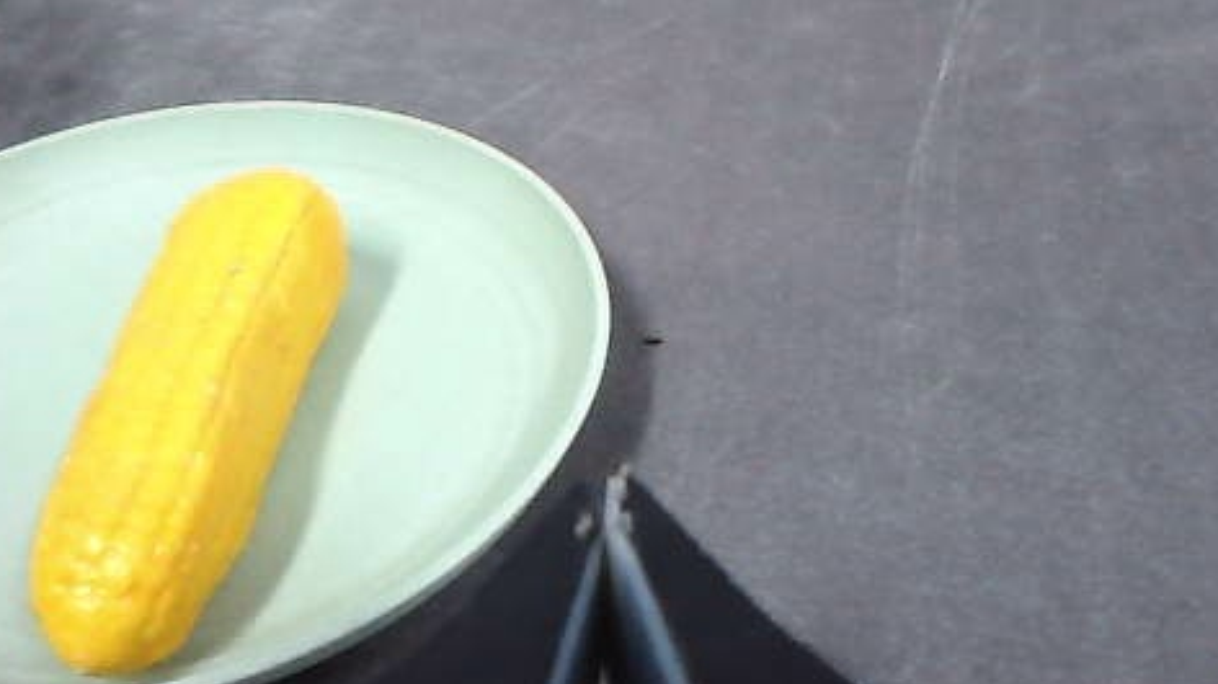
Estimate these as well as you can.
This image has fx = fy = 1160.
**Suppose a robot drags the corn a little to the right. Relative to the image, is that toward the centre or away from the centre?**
Toward the centre.

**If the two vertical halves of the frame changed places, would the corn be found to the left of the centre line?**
No.

